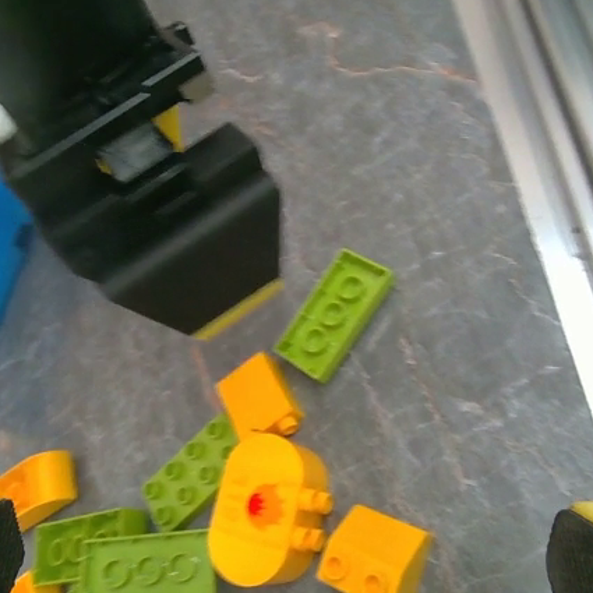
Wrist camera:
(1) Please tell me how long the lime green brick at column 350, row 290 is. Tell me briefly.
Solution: It comes to about 6.5cm.
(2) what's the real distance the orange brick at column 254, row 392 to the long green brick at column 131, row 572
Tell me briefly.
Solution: About 10.4cm, straight-line.
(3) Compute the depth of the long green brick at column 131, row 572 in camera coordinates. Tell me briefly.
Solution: It's roughly 26.1cm from the lens.
